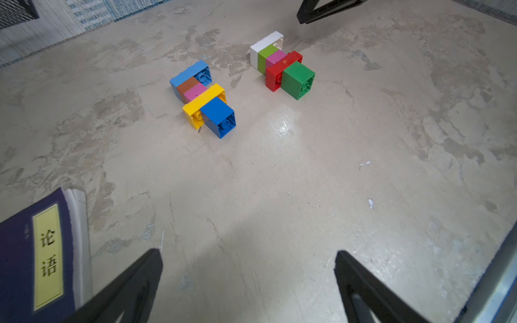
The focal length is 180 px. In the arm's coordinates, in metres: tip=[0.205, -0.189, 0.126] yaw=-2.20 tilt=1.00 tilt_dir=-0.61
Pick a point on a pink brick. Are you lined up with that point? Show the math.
Pink brick: at (191, 94)
Where the gripper would land, going straight down: (254, 263)
Offset right in the picture ≈ -0.087 m
Offset up in the picture ≈ 0.195 m
Picture right, in the arm's axes = (cos(yaw), sin(yaw)) = (cos(-2.20), sin(-2.20)) = (-0.589, -0.808)
Picture up, in the arm's axes = (-sin(yaw), cos(yaw)) = (0.808, -0.589)
Move = offset right × picture right + offset up × picture up = -0.087 × (-0.589, -0.808) + 0.195 × (0.808, -0.589) = (0.209, -0.045) m
New position = tip + move = (0.205, -0.189) + (0.209, -0.045) = (0.414, -0.234) m
Distance to move = √(0.209² + (-0.045)²) = 0.214 m
Lined up (within 0.02 m)? 0.214 ≥ 0.02, so no
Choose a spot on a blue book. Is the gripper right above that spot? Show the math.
Blue book: at (45, 268)
Where the gripper would land, going straight down: (254, 263)
Offset right in the picture ≈ -0.210 m
Offset up in the picture ≈ -0.003 m
Picture right, in the arm's axes = (cos(yaw), sin(yaw)) = (cos(-2.20), sin(-2.20)) = (-0.589, -0.808)
Picture up, in the arm's axes = (-sin(yaw), cos(yaw)) = (0.808, -0.589)
Move = offset right × picture right + offset up × picture up = -0.210 × (-0.589, -0.808) + (-0.003) × (0.808, -0.589) = (0.121, 0.171) m
New position = tip + move = (0.205, -0.189) + (0.121, 0.171) = (0.326, -0.018) m
Distance to move = √(0.121² + 0.171²) = 0.209 m
Lined up (within 0.02 m)? 0.209 ≥ 0.02, so no
